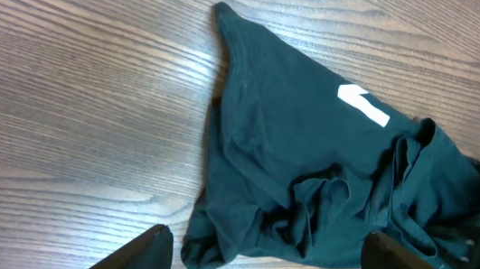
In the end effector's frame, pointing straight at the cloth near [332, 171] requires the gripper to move down.
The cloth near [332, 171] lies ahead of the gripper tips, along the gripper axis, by 24.1 cm.
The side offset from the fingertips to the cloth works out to 7.8 cm to the right.
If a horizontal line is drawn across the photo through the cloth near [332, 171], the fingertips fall below it.
